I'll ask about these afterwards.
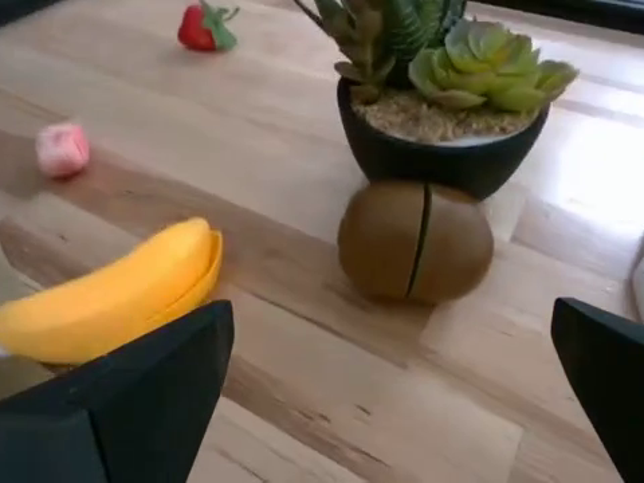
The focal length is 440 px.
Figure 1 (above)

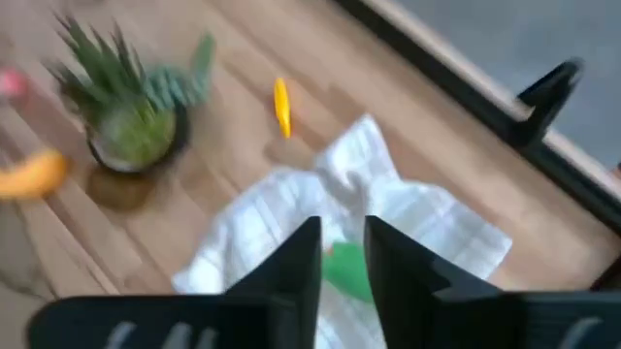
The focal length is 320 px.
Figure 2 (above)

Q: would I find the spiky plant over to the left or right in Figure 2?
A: left
